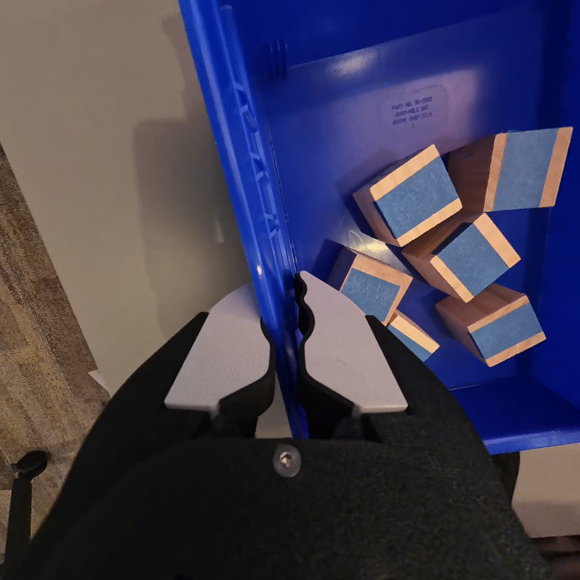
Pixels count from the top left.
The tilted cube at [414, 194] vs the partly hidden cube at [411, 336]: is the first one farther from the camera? No.
